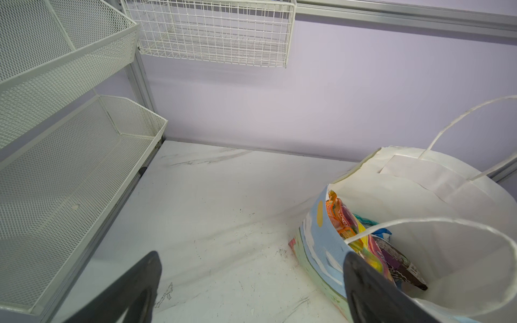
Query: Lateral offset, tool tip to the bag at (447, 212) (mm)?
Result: 298 mm to the right
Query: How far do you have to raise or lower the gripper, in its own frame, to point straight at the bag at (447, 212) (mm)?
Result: 105 mm down
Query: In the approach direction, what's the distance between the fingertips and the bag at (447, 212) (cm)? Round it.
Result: 15 cm
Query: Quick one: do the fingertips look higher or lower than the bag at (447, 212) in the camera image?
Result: lower
